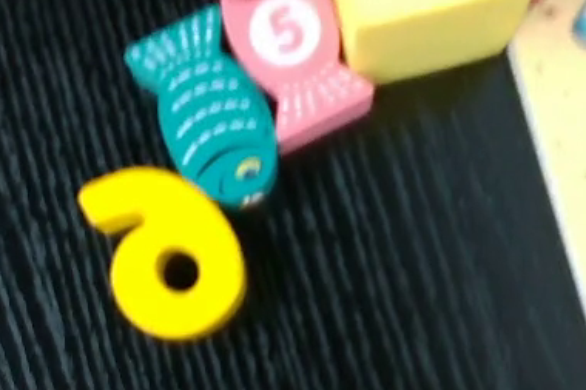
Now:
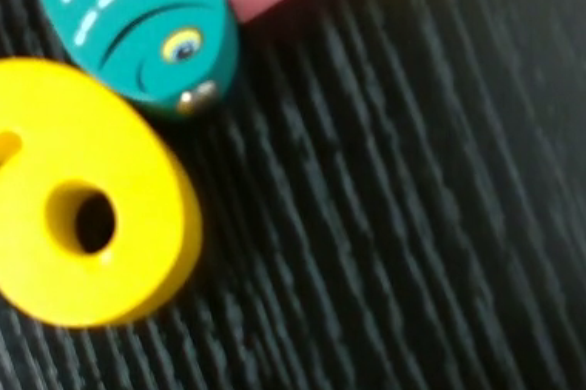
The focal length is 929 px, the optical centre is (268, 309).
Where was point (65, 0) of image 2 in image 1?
[178, 136]
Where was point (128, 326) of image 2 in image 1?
[193, 341]
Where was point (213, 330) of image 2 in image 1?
[249, 347]
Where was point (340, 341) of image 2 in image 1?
[329, 360]
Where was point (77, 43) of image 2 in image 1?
[183, 163]
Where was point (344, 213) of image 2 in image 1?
[337, 278]
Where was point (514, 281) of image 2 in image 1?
[440, 328]
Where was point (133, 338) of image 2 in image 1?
[196, 349]
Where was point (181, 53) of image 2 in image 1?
[247, 173]
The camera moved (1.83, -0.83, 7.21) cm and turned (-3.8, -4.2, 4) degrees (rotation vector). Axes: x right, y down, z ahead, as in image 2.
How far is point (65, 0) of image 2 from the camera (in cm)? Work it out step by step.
Same point in image 1: (178, 136)
Lens distortion: small
Without the rotation = (178, 136) rotated by (3.8, 4.2, -4) degrees = (231, 77)
Shift in x = 231 - 65 = 166 px
Pixels from centre = 231 - 268 = -37 px
Depth = (focal length × move right - pixels from centre × move ahead) / shift = (929 × 1.83 - (-37) × 7.21) / 166 = (1700.07 - (-266.77)) / 166 = 1966.84 / 166 = 11.8 cm
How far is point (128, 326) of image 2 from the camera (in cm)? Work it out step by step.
Same point in image 1: (193, 341)
Lens distortion: small
Without the rotation = (193, 341) rotated by (3.8, 4.2, -4) degrees = (261, 282)
Shift in x = 261 - 128 = 133 px
Pixels from centre = 261 - 268 = -7 px
Depth = (focal length × move right - pixels from centre × move ahead) / shift = (929 × 1.83 - (-7) × 7.21) / 133 = (1700.07 - (-50.47)) / 133 = 1750.54 / 133 = 13.2 cm
